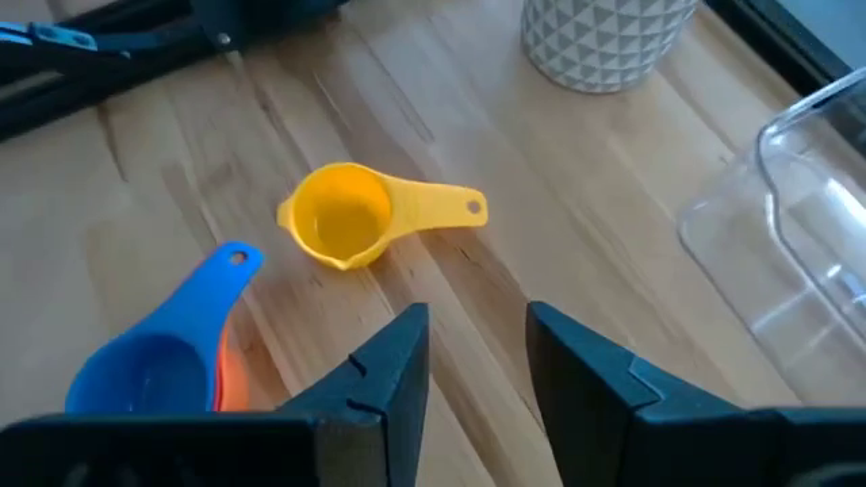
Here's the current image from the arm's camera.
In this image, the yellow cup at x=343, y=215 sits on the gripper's left.
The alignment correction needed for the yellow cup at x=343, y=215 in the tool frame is 0.09 metres to the left and 0.04 metres down.
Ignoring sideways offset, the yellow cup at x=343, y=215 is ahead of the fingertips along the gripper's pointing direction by 0.22 metres.
